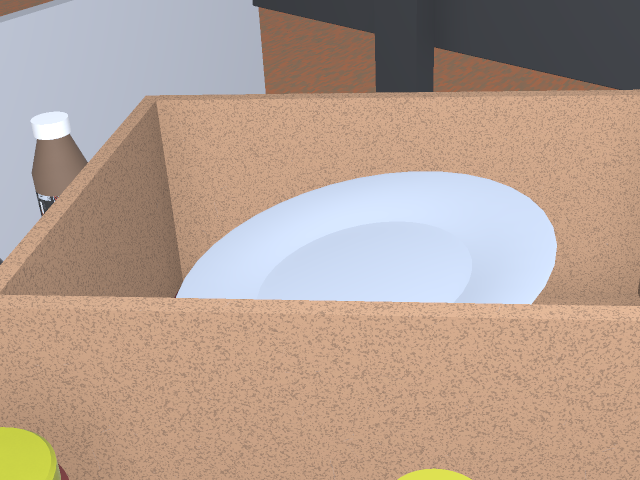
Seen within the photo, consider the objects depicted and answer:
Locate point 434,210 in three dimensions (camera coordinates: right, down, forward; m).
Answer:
(0.080, -0.021, 0.593)

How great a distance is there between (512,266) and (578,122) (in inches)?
6.90

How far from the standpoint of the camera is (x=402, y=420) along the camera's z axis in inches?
16.13

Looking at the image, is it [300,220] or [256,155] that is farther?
[256,155]

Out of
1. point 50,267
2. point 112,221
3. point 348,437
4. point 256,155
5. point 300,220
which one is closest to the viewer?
point 348,437

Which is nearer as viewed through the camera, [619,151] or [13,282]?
[13,282]

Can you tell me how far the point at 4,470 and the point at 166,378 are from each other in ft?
0.271

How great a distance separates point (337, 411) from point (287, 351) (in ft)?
0.135

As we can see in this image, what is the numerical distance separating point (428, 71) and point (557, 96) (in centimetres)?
22.8

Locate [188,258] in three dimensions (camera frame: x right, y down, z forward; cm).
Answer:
(-11.1, 1.6, 72.2)

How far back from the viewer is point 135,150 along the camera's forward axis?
610 millimetres

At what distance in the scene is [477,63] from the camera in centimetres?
338.6

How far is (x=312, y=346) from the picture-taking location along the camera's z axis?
0.394m

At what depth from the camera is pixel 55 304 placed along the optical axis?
40.4 centimetres

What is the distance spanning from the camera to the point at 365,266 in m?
0.560

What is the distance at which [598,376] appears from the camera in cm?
38.5

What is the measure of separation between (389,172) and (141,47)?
0.437m

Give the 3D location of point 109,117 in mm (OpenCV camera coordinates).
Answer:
(-235, -137, 954)

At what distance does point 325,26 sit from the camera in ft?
13.102

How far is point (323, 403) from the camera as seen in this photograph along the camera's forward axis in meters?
0.410

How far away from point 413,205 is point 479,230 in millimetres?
65

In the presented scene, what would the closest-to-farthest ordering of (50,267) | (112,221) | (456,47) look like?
1. (50,267)
2. (112,221)
3. (456,47)
